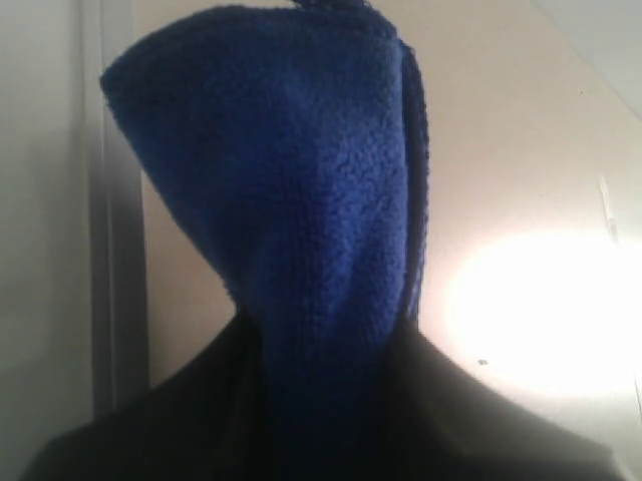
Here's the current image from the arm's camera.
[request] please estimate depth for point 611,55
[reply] I'd estimate 58.9 centimeters.
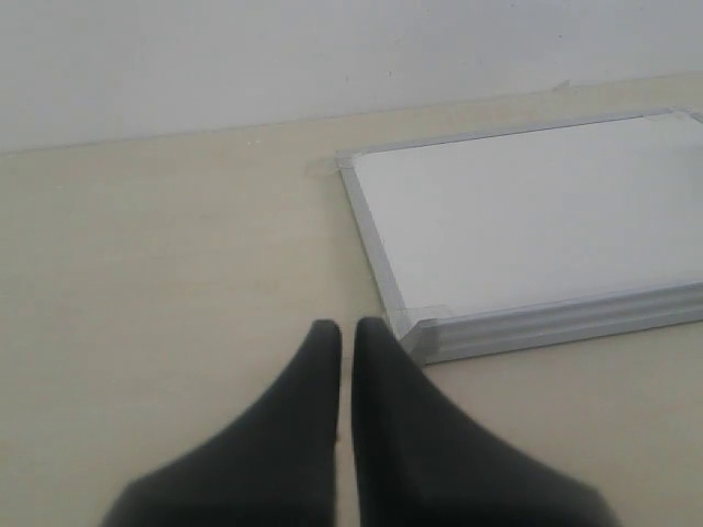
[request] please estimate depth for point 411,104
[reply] I'd estimate 67.5 centimeters.
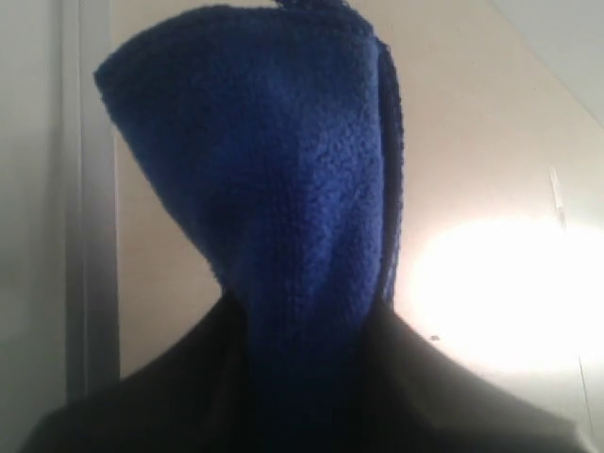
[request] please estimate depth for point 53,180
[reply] I'd estimate 12.7 centimeters.
